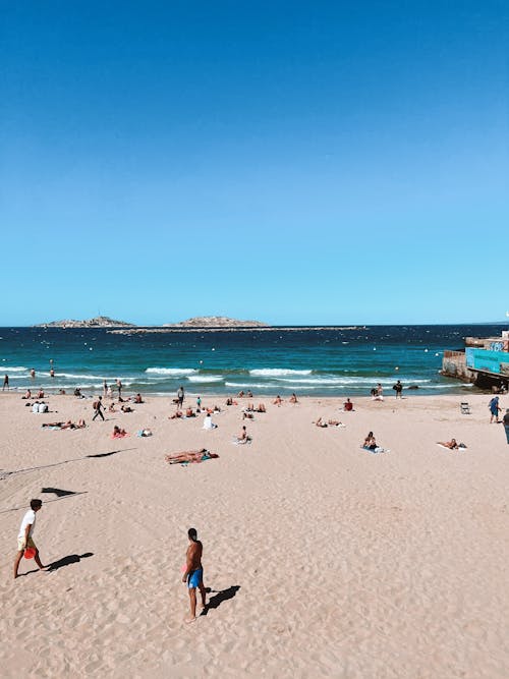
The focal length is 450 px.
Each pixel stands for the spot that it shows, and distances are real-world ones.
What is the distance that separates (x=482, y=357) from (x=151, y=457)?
3325 centimetres

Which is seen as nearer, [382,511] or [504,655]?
[504,655]

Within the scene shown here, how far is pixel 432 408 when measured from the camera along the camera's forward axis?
28922mm

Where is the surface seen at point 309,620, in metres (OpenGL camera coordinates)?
(0.87, -4.43, -7.09)

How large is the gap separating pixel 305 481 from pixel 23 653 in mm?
9192

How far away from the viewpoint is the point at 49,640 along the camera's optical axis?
6.54 meters

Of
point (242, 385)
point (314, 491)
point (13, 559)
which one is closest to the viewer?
point (13, 559)

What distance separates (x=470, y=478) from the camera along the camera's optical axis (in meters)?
14.1

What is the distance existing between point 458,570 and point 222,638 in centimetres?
480

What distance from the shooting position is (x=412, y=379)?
45500mm

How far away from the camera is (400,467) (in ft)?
50.6

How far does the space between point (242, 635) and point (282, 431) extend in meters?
15.0

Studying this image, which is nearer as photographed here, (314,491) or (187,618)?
(187,618)

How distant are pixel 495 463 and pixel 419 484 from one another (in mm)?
3884

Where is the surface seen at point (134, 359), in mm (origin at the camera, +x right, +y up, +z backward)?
(-17396, -2961, -65438)

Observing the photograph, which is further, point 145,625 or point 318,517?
point 318,517

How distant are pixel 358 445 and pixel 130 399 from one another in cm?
1859

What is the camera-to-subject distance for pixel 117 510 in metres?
11.6

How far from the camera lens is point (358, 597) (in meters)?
7.73

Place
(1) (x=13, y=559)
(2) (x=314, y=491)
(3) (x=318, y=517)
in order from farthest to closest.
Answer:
(2) (x=314, y=491) > (3) (x=318, y=517) > (1) (x=13, y=559)

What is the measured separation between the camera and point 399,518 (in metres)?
11.1

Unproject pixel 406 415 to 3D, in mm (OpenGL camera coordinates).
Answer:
(8673, -4351, -25641)

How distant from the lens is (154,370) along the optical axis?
53.3 m
